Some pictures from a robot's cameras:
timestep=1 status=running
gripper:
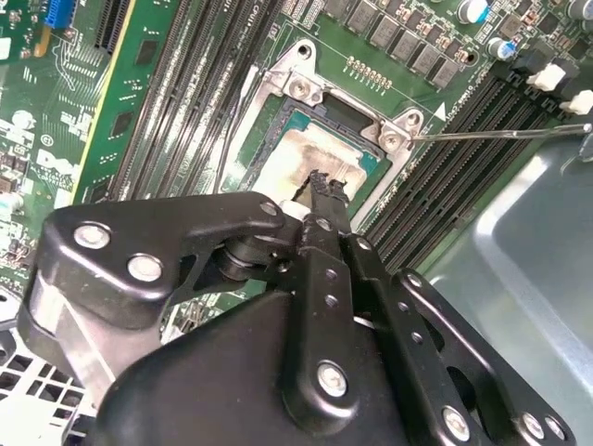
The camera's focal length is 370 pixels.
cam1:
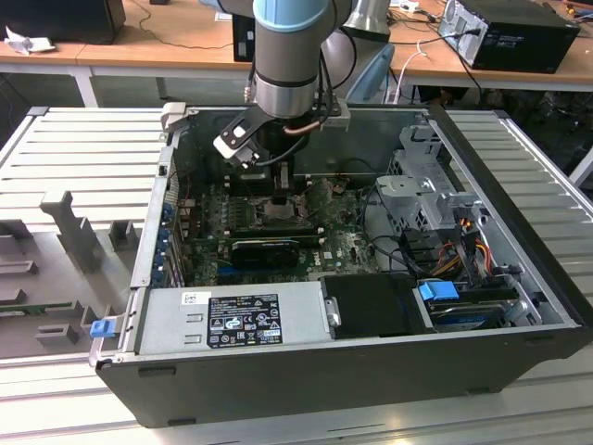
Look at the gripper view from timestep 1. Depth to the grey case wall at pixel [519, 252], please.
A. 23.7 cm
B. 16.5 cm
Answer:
B.
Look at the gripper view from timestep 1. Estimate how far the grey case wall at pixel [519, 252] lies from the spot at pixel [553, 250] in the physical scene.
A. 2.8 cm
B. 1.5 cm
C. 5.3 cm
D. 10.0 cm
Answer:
B.
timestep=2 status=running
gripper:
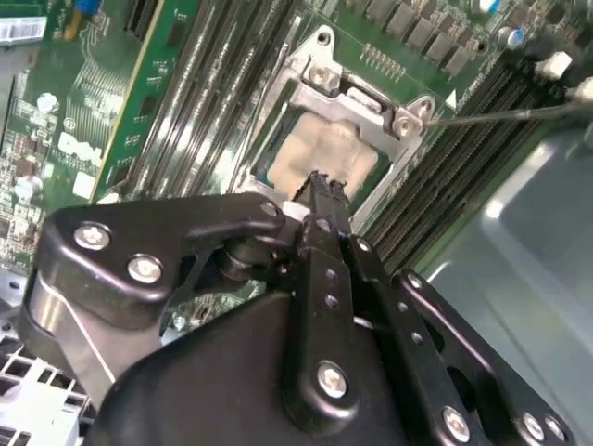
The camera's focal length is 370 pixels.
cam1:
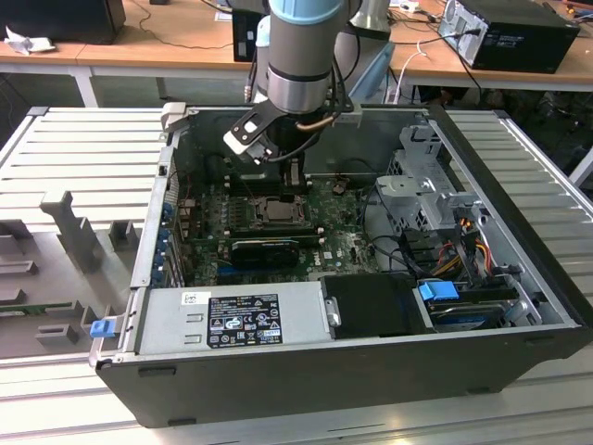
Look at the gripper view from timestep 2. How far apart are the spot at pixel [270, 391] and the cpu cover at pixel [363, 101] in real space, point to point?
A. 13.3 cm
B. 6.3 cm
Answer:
A.
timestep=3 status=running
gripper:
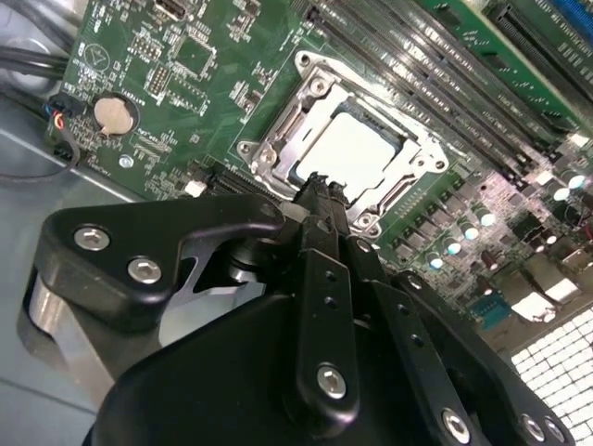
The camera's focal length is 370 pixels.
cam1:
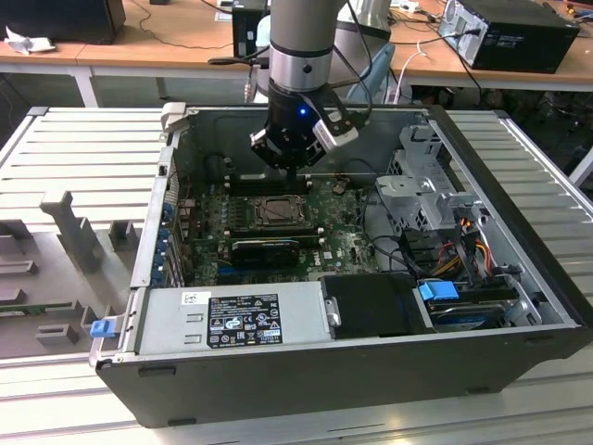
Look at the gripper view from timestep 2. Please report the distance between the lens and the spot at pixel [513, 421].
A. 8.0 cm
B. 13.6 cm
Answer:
A.
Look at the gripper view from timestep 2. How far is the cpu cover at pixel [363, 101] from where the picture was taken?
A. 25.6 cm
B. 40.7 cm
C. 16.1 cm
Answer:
C.
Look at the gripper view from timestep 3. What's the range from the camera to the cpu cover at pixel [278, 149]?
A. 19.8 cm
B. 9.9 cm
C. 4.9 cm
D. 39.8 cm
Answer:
A.
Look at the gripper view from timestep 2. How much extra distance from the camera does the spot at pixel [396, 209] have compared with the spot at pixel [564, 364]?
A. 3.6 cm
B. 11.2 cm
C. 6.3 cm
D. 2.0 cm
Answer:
C.
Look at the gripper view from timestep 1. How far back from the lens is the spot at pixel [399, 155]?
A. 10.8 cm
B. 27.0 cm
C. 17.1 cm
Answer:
C.
